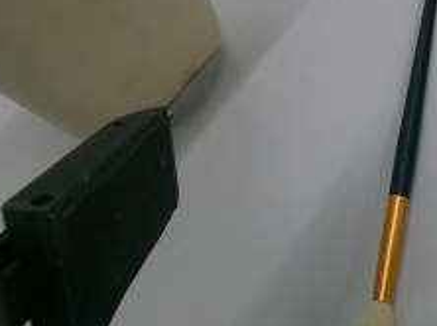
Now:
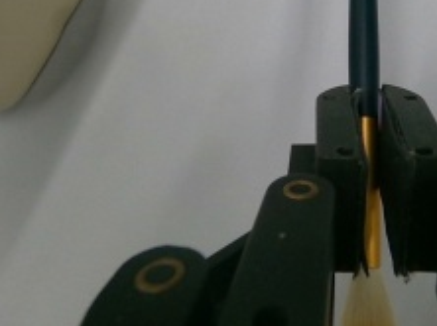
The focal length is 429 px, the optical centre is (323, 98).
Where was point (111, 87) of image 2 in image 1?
[209, 134]
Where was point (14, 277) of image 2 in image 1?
hidden
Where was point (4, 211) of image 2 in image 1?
hidden
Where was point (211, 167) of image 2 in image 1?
[280, 212]
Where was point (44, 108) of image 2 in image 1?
hidden
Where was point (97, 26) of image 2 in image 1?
[209, 87]
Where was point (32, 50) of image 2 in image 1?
[160, 94]
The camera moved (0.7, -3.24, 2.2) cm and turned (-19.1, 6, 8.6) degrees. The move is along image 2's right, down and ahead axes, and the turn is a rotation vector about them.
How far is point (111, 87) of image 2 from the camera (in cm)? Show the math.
In image 1: (209, 134)
Lens distortion: small
Without the rotation = (209, 134) rotated by (19.1, -6, -8.6) degrees = (152, 9)
Parallax in y = 9 - 87 = -78 px
Pixels from centre = 9 - 98 = -89 px
Depth = (focal length · move down - pixels from centre · move ahead) / parallax = (429 · (-3.24) - (-89) · 2.2) / (-78) = (-1389.96 - (-195.8)) / (-78) = -1194.16 / (-78) = 15.3 cm
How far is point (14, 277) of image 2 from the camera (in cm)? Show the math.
In image 1: hidden, so can't triangulate
Depth ≈ 14.9 cm
